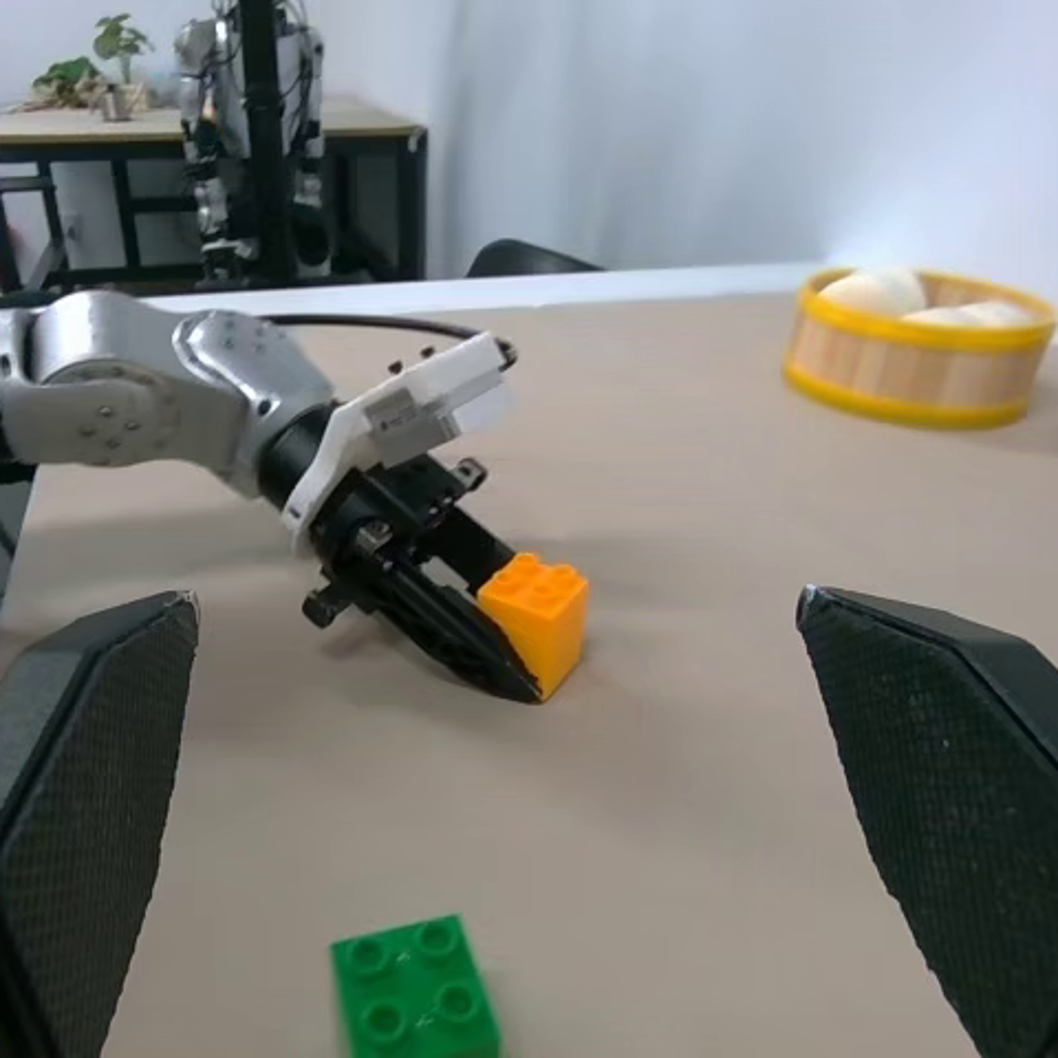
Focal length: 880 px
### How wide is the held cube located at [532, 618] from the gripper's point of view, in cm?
3.5 centimetres

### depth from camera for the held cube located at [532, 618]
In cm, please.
30.2 centimetres

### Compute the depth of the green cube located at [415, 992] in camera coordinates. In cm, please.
18.6 centimetres

